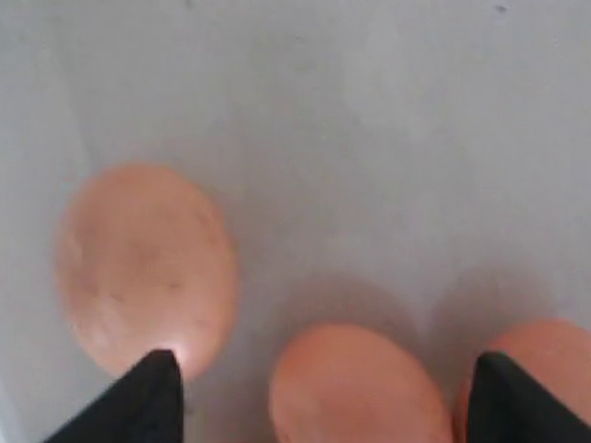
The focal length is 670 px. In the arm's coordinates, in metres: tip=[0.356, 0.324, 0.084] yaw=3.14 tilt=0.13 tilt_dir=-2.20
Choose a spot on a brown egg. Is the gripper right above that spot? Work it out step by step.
Brown egg: at (359, 412)
Going straight down, the gripper lands at: (307, 263)
Error right in the image ≈ 0.011 m
Error up in the image ≈ -0.026 m
Image right, in the arm's axes = (cos(yaw), sin(yaw)) = (cos(3.14), sin(3.14)) = (-1.000, 0.002)
Image up, in the arm's axes = (-sin(yaw), cos(yaw)) = (-0.002, -1.000)
Move = error right × image right + error up × image up = 0.011 × (-1.000, 0.002) + (-0.026) × (-0.002, -1.000) = (-0.011, 0.026) m
Goal = tip + move = (0.356, 0.324) + (-0.011, 0.026) = (0.345, 0.350) m
Length of the move = √((-0.011)² + 0.026²) = 0.028 m
Lined up (within 0.02 m)? 0.028 ≥ 0.02, so no
